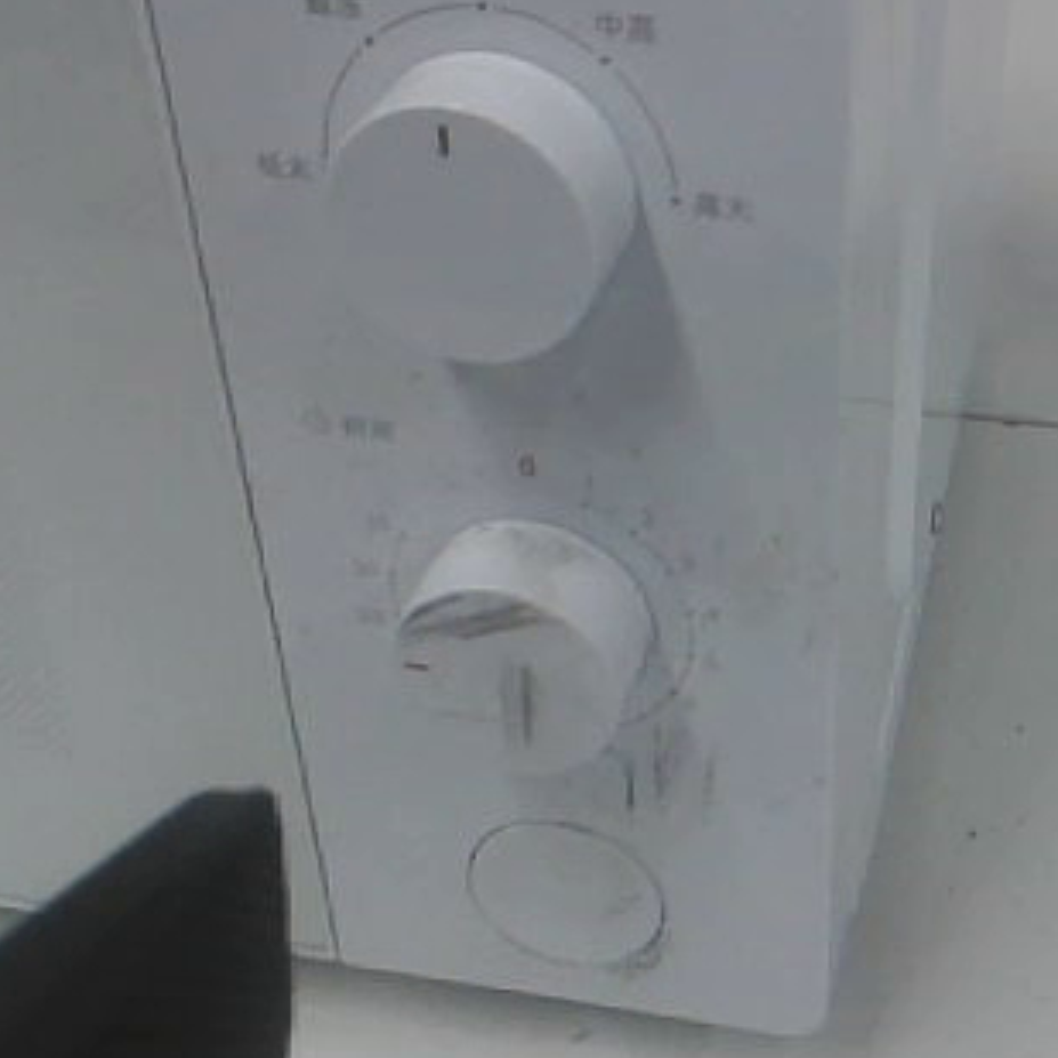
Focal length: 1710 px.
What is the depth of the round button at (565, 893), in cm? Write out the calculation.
True span ≈ 3.6 cm
Endpoints: (470, 893), (662, 893)
Span in pixels = 662 − 470 = 192 px
Depth = focal length × true span ÷ span in pixels = 1710 × 3.6 ÷ 192 = 32.1 cm
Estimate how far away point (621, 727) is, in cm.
27.9
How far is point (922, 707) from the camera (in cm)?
41.9
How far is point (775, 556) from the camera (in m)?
0.25
